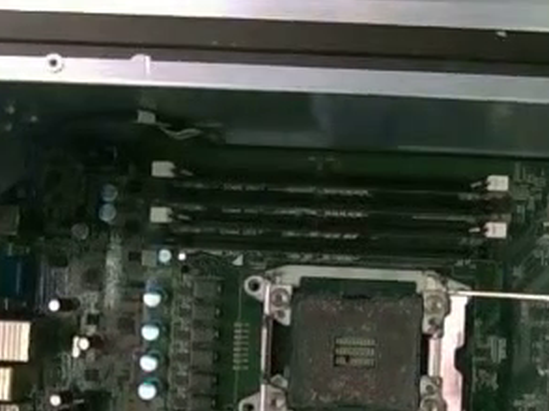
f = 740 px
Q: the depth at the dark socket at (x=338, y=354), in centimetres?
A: 33.2
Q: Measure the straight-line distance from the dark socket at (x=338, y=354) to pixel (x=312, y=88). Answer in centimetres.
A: 17.0
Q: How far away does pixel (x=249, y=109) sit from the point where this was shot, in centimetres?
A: 24.4
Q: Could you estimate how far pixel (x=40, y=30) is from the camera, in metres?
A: 0.203
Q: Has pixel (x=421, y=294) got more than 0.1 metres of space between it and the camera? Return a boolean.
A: true
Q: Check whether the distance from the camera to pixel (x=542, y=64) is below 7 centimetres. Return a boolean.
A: false
